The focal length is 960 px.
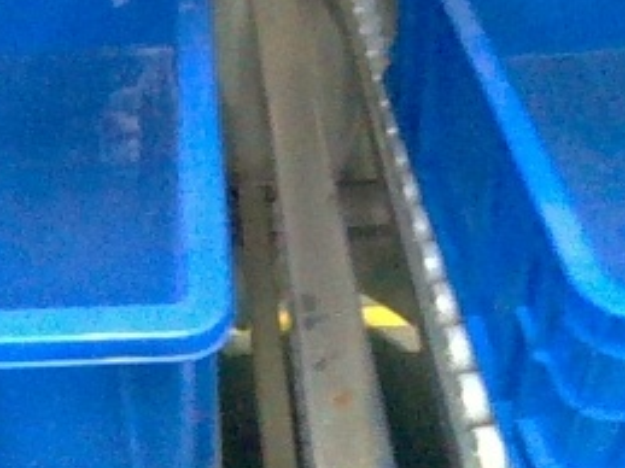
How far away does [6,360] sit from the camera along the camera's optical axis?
36.1 cm

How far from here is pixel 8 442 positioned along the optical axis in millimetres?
412

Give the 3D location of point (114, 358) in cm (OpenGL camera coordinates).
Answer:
(-7.7, -4.8, -37.2)

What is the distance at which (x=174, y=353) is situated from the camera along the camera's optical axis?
37.8cm

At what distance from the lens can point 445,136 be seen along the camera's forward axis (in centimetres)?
59.4

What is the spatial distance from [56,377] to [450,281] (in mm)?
277

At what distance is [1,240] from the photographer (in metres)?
0.64

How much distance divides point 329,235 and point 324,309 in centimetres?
6.4

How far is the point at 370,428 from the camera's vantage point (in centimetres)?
51.1

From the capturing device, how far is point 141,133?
738mm

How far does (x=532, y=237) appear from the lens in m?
0.46

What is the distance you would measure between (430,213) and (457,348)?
101 millimetres

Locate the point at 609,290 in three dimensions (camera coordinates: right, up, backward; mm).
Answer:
(119, -23, -400)

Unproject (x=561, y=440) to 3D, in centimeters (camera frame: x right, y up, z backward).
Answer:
(11.6, -9.6, -46.3)

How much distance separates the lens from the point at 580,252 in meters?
0.42
